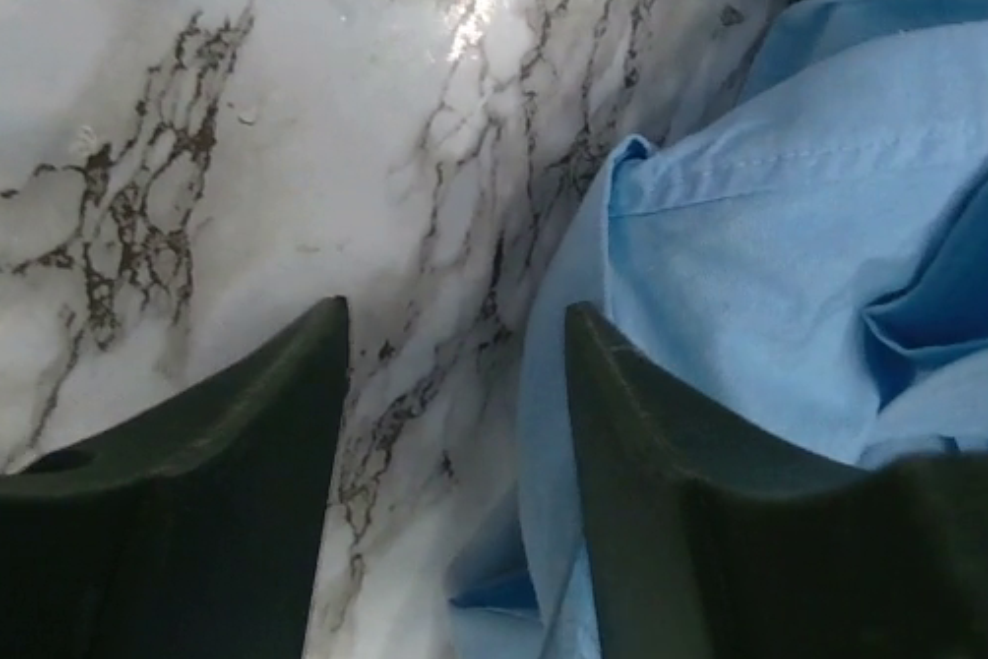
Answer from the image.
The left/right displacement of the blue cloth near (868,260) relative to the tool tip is 0.086 m right.
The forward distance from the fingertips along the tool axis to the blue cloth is 0.014 m.
